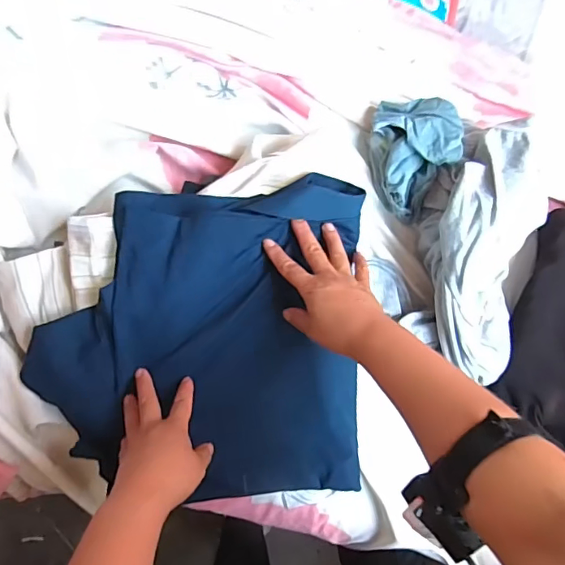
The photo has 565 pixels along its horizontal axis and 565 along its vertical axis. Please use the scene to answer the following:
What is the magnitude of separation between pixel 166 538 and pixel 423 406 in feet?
3.09

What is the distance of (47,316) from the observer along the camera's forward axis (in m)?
0.54

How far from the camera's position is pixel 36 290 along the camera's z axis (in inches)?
21.31

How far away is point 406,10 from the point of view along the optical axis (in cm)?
64.3

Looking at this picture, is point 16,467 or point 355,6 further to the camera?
point 355,6

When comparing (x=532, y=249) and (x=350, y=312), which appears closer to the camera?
(x=350, y=312)

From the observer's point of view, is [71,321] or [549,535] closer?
[549,535]

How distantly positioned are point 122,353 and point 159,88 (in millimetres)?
317

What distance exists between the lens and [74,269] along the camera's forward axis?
0.53m

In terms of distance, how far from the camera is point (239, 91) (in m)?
0.62

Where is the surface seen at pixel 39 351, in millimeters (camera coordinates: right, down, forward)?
(-251, 75, 526)

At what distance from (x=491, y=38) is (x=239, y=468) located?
0.63 meters

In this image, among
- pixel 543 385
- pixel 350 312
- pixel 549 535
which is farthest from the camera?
pixel 543 385

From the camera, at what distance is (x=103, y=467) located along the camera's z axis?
0.50 m

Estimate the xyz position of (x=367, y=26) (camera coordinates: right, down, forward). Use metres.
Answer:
(0.108, -0.313, 0.633)

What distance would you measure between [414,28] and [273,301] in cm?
39.9

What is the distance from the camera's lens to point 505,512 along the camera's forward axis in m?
0.28

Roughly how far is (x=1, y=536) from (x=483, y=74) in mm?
1289

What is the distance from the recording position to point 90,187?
58.7cm

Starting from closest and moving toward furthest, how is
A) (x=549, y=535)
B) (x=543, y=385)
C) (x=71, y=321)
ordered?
(x=549, y=535)
(x=71, y=321)
(x=543, y=385)

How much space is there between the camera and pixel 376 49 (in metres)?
0.64

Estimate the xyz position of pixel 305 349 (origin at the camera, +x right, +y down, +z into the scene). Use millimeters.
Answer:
(27, 77, 535)

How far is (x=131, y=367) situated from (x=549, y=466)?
0.40 metres
